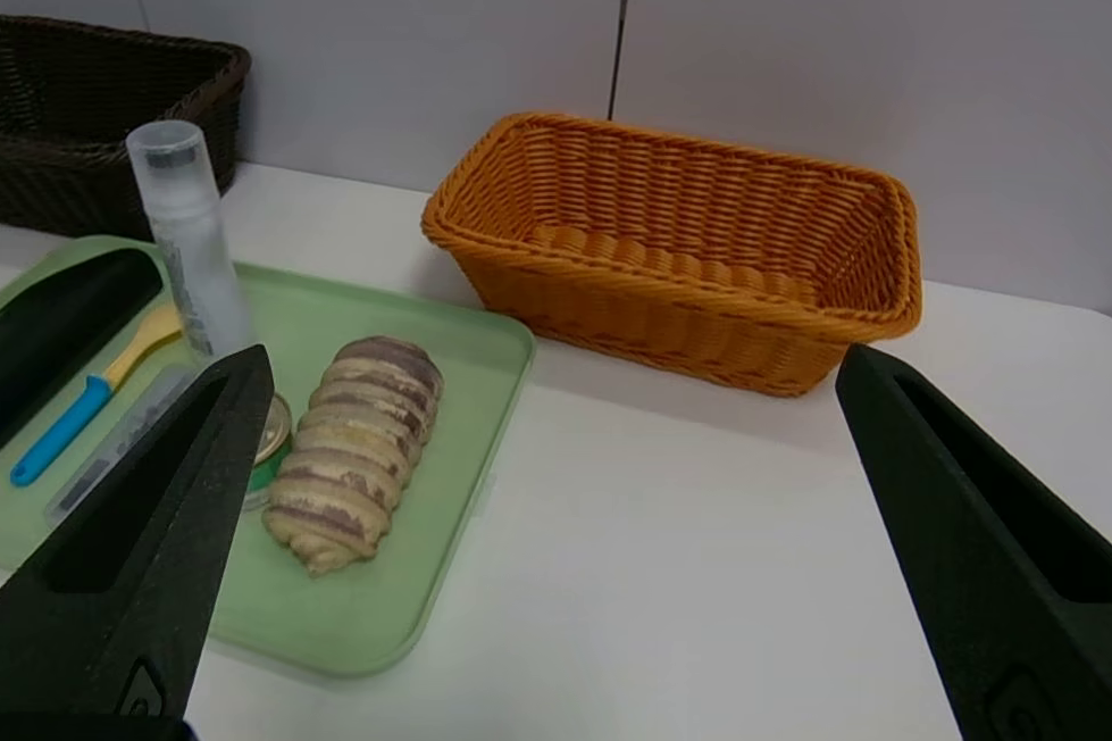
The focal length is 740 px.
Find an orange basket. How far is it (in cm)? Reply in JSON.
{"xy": [683, 255], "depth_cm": 57.5}
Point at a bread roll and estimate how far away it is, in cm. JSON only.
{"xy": [354, 447], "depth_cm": 37.5}
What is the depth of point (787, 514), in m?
0.409
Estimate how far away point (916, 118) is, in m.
0.492
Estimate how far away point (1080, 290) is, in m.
0.542
